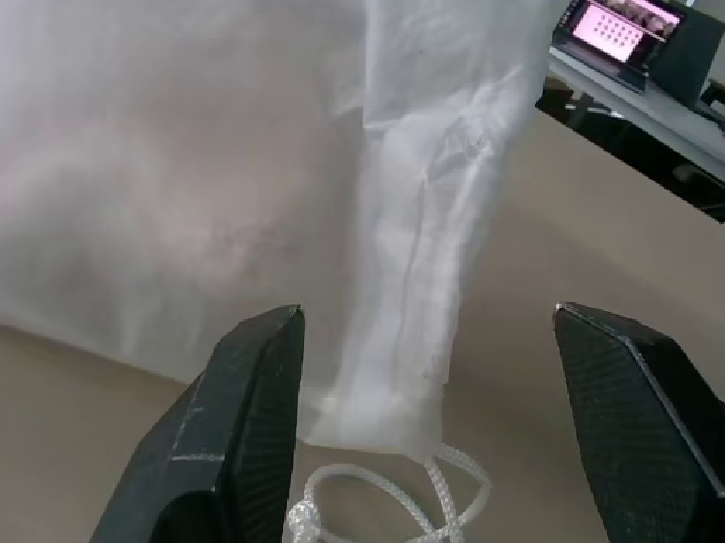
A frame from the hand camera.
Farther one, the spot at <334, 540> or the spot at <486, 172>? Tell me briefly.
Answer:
The spot at <334, 540>, by depth.
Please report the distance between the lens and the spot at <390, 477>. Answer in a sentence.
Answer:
That's 16.5 cm.
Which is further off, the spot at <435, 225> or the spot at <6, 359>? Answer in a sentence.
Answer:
I'd go with the spot at <6, 359>.
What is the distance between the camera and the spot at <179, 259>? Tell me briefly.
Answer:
Approximately 11.7 cm.
